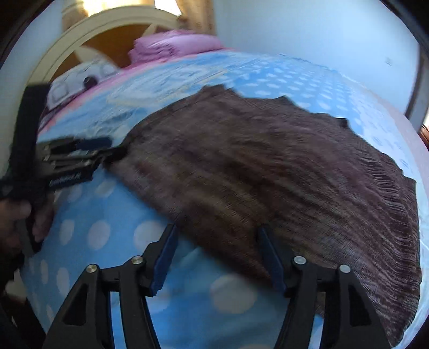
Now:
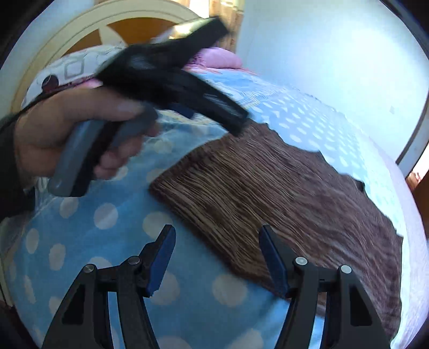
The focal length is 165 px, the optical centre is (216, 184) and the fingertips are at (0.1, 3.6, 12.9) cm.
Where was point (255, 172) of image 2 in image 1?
[193, 127]
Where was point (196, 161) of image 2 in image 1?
[137, 136]
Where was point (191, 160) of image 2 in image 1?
[132, 137]
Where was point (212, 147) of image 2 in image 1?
[151, 119]
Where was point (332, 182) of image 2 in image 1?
[298, 122]
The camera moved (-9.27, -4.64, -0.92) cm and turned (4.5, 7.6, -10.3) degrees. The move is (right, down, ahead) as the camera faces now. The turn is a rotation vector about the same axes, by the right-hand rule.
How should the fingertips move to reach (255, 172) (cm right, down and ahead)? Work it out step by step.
Same point in image 1: (193, 127)
Lens distortion: small
Corrected for the turn = (193, 127) rotated by (-4.5, -7.6, 10.3) degrees = (181, 135)
Shift in x = 181 - 255 = -74 px
Pixels from centre = 181 - 216 = -35 px
Depth = (focal length * move right - pixels from centre * move ahead) / shift = (165 * (-9.27) - (-35) * (-0.92)) / (-74) = (-1529.55 - 32.2) / (-74) = -1561.75 / (-74) = 21.1 cm
Right of the camera = (x - centre x) * depth / focal length = (255 - 216) * 21.1 / 165 = 5.0 cm
Down from the camera = (y - centre y) * depth / focal length = (172 - 184) * 21.1 / 165 = -1.5 cm
From the fingertips = (right, down, depth) - fingertips = (5.0, -1.5, 21.1) - (0.1, 3.6, 12.9) = (4.9, -5.1, 8.2) cm
Between the fingers? no
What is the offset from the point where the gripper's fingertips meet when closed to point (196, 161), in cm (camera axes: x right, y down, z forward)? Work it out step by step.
Same point in image 1: (137, 136)
Lens distortion: too large to triangulate
Depth ~ 18.7 cm
Right of the camera = (x - centre x) * depth / focal length = (196 - 216) * 18.7 / 165 = -2.3 cm
Down from the camera = (y - centre y) * depth / focal length = (161 - 184) * 18.7 / 165 = -2.6 cm
From the fingertips = (right, down, depth) - fingertips = (-2.3, -2.6, 18.7) - (0.1, 3.6, 12.9) = (-2.4, -6.2, 5.8) cm
Between the fingers? no
